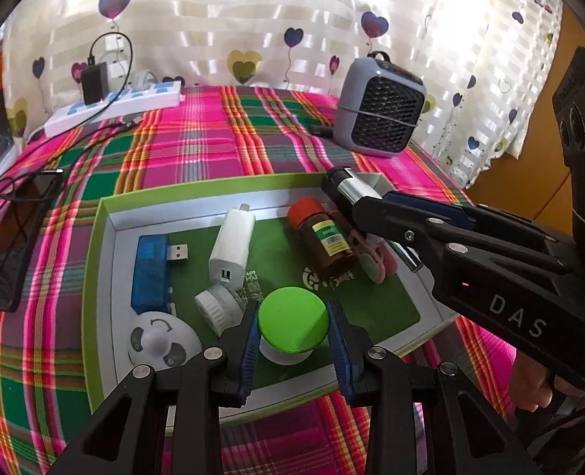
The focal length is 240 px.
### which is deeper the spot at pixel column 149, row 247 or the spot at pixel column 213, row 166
Given the spot at pixel column 149, row 247 and the spot at pixel column 213, row 166, the farther one from the lens is the spot at pixel column 213, row 166.

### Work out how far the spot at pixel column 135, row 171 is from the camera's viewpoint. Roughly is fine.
The spot at pixel column 135, row 171 appears at a camera distance of 20 cm.

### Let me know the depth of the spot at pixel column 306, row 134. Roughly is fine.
From where the picture was taken, the spot at pixel column 306, row 134 is about 30 cm away.

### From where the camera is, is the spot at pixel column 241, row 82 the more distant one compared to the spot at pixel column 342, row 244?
Yes

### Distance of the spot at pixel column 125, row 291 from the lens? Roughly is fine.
Seen from the camera, the spot at pixel column 125, row 291 lies at a depth of 13 cm.

